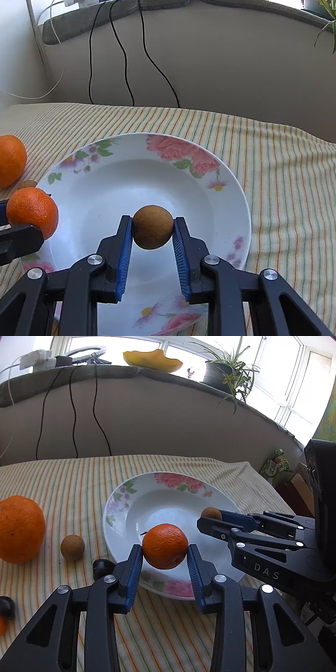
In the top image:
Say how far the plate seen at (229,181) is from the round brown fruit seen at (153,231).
approx. 0.075m
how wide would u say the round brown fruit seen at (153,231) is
approx. 0.023m
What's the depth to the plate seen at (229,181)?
approx. 0.143m
